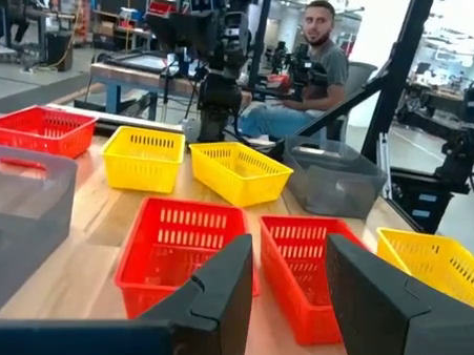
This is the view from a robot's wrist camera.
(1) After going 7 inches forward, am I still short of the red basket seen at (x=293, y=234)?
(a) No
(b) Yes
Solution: b
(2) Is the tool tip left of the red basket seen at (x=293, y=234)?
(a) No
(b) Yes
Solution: b
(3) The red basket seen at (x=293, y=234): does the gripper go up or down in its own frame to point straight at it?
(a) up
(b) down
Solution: b
